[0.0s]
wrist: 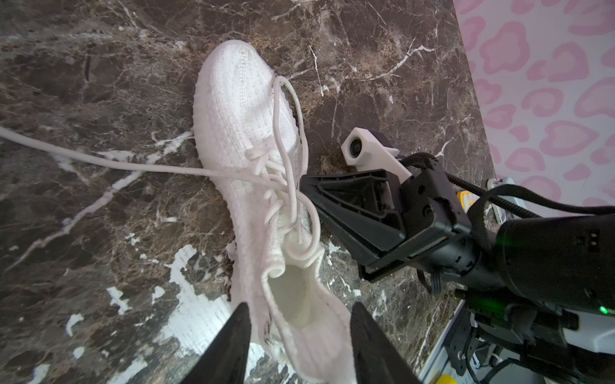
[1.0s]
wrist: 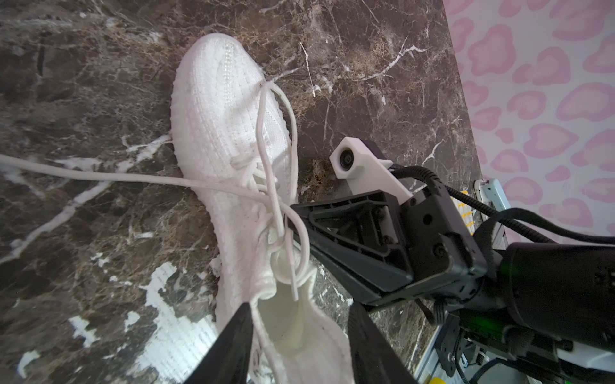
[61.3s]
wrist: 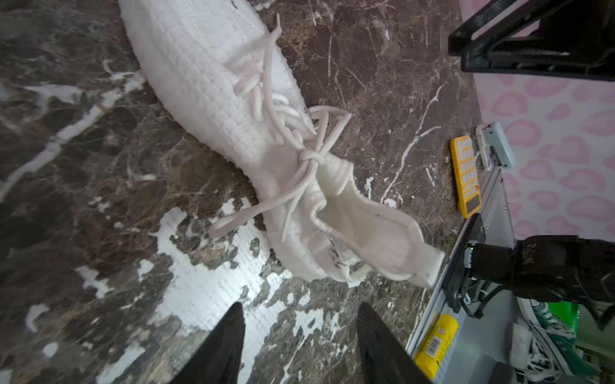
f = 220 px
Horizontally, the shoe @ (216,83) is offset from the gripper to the left.
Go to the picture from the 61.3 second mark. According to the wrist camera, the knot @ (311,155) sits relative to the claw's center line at 0.049 metres up.
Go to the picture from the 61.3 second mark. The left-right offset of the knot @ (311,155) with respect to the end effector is 0.008 metres to the right.
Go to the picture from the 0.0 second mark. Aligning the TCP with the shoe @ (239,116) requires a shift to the left.
